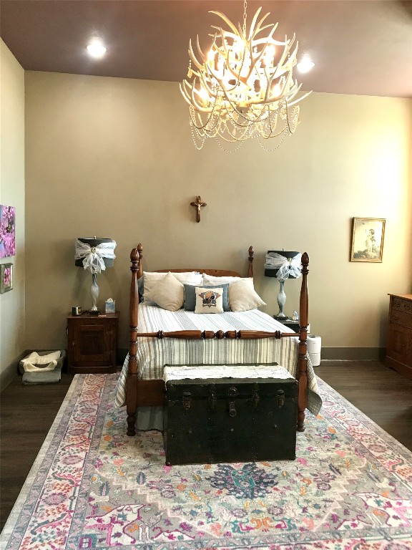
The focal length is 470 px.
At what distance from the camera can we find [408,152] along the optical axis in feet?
19.2

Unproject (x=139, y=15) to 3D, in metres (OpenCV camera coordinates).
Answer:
(-0.53, -2.05, 3.73)

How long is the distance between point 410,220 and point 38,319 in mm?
4652

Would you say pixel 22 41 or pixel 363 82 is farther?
pixel 363 82

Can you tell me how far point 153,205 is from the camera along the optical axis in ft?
18.0

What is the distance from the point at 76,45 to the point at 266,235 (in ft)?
9.37

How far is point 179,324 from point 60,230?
7.20 feet

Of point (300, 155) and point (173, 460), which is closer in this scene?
point (173, 460)

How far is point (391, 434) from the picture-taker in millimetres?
3693

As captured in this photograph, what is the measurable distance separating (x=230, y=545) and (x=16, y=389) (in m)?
2.93

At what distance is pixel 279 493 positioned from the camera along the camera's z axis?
2.79 metres

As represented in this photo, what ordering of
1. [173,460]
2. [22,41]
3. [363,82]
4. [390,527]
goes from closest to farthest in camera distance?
[390,527] < [173,460] < [22,41] < [363,82]

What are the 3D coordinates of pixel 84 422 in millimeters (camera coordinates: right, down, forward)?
(-968, 1173, 3758)

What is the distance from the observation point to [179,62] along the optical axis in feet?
15.7

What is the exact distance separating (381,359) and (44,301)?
13.6ft

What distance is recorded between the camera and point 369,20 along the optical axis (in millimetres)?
3699

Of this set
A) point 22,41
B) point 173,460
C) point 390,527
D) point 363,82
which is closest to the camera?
point 390,527

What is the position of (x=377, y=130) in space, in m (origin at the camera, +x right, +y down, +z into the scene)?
(2.09, -1.76, 5.77)

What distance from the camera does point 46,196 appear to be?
5305 mm

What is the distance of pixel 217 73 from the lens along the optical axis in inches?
116

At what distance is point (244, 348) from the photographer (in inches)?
144

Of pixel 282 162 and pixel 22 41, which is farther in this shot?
pixel 282 162

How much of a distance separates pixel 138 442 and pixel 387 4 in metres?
3.67
